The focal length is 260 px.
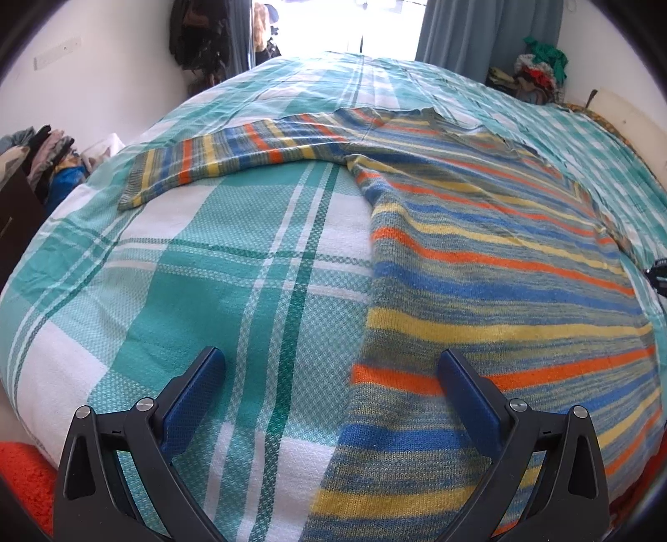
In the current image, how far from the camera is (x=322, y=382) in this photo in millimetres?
98

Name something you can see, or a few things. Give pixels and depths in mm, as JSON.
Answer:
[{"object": "bed", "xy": [234, 292], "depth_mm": 125}, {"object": "striped sweater", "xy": [492, 259], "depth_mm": 145}]

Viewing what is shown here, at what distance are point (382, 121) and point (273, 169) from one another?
190 millimetres

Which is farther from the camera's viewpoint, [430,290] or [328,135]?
[328,135]

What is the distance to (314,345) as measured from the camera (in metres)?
0.108

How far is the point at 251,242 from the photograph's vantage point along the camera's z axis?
153 mm

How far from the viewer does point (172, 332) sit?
0.111 meters

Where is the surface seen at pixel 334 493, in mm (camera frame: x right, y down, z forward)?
(2, 77, 68)

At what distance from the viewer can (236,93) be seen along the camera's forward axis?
1.292ft

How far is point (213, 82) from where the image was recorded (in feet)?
5.091

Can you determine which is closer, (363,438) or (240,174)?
(363,438)

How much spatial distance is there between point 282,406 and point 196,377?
36 millimetres

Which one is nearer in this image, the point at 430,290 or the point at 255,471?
the point at 255,471

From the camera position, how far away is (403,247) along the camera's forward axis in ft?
0.444

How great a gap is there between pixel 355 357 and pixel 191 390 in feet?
0.219

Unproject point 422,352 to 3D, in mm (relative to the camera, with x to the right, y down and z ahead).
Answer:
(40, 33, 103)

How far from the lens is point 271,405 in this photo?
9.4 centimetres

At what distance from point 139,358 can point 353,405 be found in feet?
0.351
